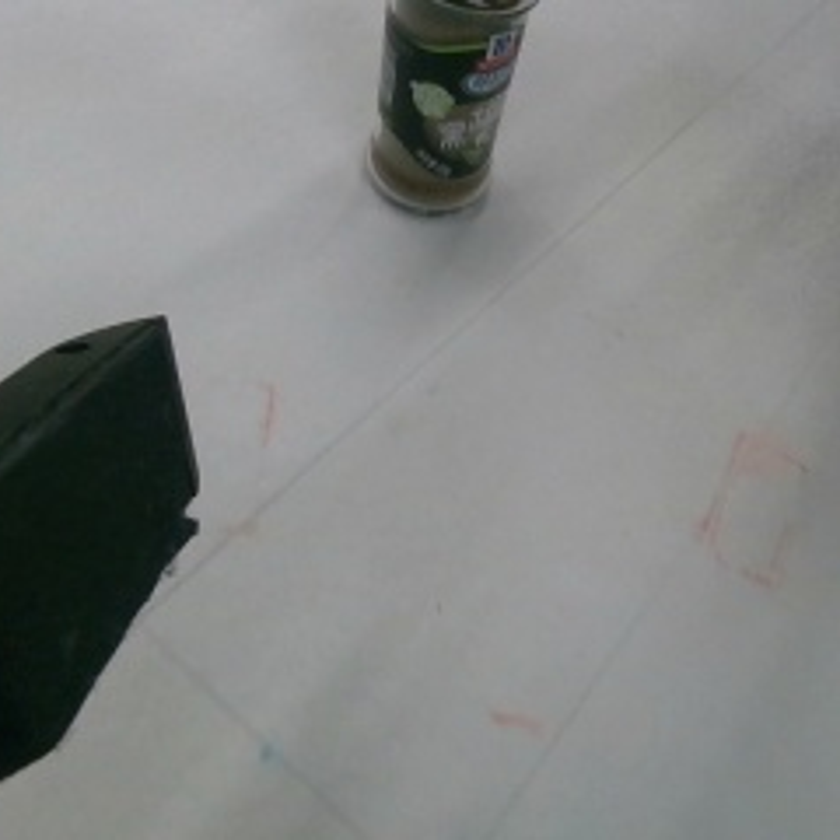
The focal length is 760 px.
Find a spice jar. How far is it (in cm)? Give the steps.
Pixel: (453, 54)
Endpoints: (380, 94), (501, 109)
Size in pixels = sqrt((501 - 380)**2 + (109 - 94)**2) = 122 px
True size ~ 3.4 cm
Depth = focal length * true size / size in pixels = 760 * 3.4 / 122 = 21.2 cm
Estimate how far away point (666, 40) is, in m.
0.323
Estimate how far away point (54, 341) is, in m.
0.200
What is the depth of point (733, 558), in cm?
21.5
